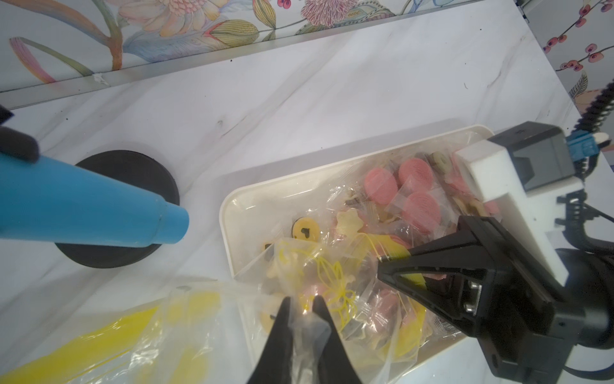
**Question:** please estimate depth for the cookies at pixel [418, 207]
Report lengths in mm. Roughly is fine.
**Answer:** 251mm

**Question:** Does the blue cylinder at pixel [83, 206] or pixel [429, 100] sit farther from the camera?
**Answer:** pixel [429, 100]

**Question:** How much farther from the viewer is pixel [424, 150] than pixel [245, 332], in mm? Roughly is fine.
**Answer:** 72mm

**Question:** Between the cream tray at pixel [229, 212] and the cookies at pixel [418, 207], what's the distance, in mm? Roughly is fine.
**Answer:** 215mm

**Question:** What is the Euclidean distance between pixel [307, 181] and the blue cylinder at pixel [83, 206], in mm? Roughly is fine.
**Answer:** 195mm

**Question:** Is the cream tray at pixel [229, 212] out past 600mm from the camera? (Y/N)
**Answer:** N

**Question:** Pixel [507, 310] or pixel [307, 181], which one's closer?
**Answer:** pixel [507, 310]

